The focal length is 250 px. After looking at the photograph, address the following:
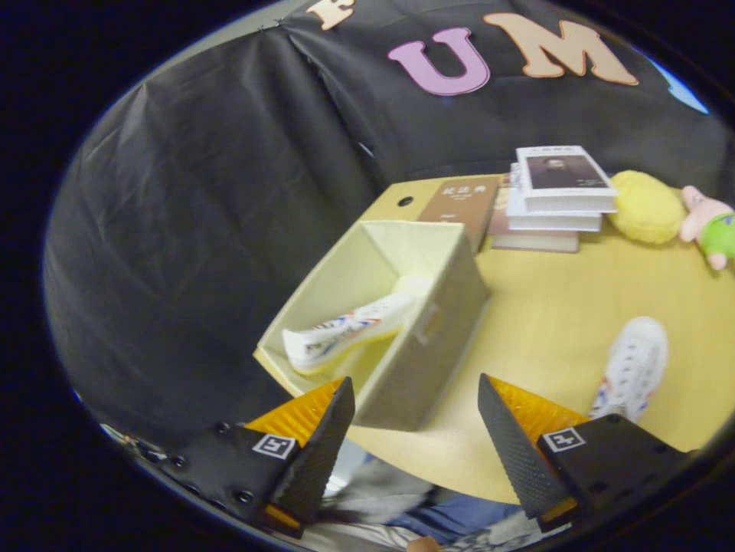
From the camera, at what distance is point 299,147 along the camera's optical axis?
0.85 m

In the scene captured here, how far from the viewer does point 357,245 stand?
1.326 ft

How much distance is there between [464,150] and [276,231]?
0.76 metres

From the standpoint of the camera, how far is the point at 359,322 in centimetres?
33.9

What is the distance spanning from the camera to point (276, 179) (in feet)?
2.68

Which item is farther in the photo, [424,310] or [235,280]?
[235,280]

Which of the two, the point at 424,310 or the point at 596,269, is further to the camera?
the point at 596,269

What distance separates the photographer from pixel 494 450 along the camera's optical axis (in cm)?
21.2

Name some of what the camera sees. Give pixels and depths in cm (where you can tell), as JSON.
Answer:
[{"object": "table", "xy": [572, 321], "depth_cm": 26.9}, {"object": "yellow plush", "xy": [645, 206]}, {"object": "storage box", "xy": [410, 338], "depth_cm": 22.1}, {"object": "pink-and-green toy", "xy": [717, 227]}]

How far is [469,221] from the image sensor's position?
484 mm

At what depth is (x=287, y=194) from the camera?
85.4cm

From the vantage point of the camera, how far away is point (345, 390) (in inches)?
5.00

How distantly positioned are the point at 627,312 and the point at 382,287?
0.42 metres

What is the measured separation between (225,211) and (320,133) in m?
0.49

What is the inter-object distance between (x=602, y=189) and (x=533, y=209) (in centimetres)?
14.4

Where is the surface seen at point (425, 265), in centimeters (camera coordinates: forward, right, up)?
(39.5, 9.2, 1.9)

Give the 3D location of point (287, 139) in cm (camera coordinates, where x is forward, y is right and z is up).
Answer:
(79.3, -33.4, 58.6)

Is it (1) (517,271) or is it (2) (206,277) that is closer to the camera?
(1) (517,271)
